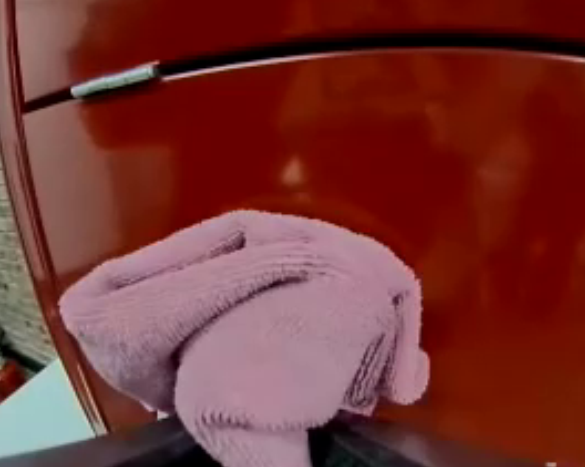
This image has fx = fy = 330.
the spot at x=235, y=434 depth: 66 mm
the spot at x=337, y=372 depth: 77 mm
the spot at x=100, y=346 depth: 79 mm
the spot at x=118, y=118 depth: 99 mm
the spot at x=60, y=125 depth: 106 mm
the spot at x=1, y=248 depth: 1055 mm
